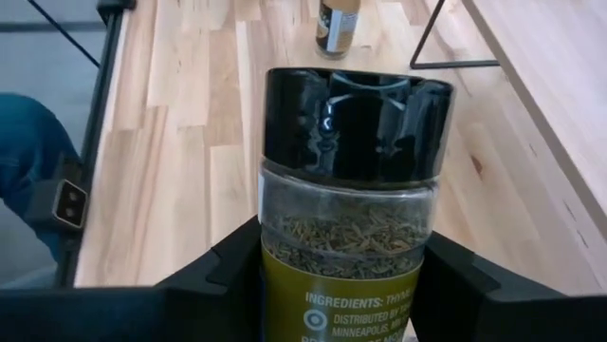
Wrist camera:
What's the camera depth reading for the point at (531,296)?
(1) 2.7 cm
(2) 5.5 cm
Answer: 2
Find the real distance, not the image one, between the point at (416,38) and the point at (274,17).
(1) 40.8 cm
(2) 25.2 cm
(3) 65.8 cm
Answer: 2
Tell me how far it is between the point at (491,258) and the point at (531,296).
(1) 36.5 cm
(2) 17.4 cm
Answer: 1
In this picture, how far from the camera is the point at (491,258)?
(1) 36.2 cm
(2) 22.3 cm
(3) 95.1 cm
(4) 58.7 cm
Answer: 1
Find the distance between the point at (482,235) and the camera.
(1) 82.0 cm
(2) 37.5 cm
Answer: 2
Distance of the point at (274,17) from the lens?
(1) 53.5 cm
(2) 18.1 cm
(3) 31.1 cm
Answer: 1
